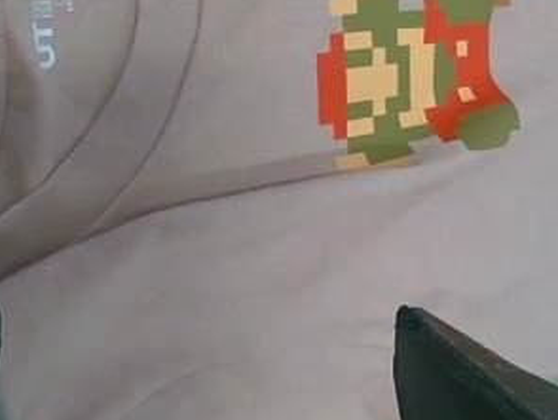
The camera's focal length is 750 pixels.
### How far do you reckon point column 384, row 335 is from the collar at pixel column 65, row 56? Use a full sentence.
From point column 384, row 335 to the collar at pixel column 65, row 56 it is 18.5 centimetres.

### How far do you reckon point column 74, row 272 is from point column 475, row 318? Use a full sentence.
From point column 74, row 272 to point column 475, row 318 it is 21.0 centimetres.

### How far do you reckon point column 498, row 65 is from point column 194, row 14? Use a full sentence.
From point column 498, row 65 to point column 194, row 14 it is 15.8 centimetres.

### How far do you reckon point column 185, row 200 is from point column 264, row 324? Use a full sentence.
From point column 185, row 200 to point column 264, row 324 it is 6.3 centimetres.

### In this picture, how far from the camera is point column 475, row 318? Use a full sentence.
Point column 475, row 318 lies at roughly 36.7 centimetres from the camera.

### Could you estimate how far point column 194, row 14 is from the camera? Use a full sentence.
From where the picture was taken, point column 194, row 14 is about 25.5 centimetres away.

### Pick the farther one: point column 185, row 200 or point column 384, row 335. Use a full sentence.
Of the two, point column 185, row 200 and point column 384, row 335, the farther is point column 384, row 335.

